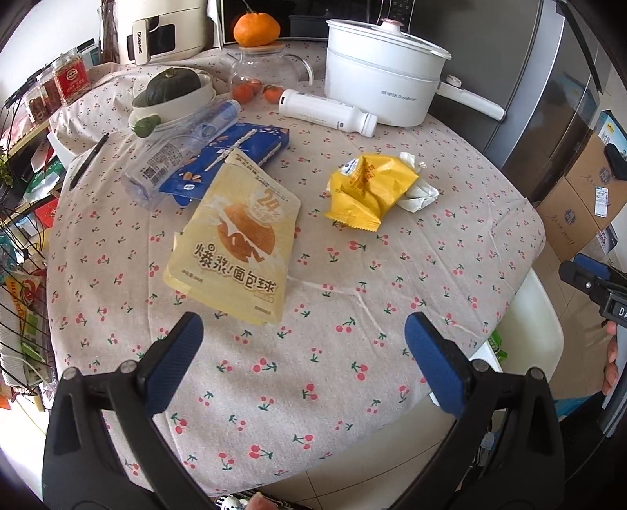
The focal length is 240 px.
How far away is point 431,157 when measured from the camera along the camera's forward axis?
351mm

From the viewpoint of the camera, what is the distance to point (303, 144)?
34.1 centimetres

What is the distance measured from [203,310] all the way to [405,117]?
1.389 feet

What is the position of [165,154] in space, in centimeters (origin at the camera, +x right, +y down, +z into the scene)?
(-15.9, -10.6, 23.2)

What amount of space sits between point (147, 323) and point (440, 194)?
39.0 centimetres

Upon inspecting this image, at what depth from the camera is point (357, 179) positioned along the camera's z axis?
0.232 m

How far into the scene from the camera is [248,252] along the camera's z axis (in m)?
0.185

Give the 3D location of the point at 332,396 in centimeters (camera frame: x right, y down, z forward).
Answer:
(2.3, 11.7, 16.2)

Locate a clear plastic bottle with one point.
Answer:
(176, 157)

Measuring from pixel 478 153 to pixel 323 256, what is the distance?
0.439 meters

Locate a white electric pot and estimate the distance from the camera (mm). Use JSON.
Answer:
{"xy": [380, 81], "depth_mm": 304}

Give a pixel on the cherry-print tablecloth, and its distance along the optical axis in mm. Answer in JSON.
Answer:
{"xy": [352, 298], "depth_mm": 213}

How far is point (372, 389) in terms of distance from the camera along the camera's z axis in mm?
165

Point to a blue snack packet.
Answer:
[239,143]

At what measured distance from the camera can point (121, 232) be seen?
0.755 feet

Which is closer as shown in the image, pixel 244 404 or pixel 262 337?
pixel 244 404

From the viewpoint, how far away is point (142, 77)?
35.0cm

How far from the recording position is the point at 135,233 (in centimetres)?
23.2

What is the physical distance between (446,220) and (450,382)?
10.51 inches

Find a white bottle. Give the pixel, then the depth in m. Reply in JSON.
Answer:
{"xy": [328, 111], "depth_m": 0.337}

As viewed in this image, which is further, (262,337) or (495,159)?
(495,159)

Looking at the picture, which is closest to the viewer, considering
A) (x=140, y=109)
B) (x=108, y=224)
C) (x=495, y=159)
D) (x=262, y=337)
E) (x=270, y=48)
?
(x=262, y=337)

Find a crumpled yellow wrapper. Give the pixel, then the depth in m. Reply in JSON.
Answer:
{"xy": [367, 188], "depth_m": 0.244}
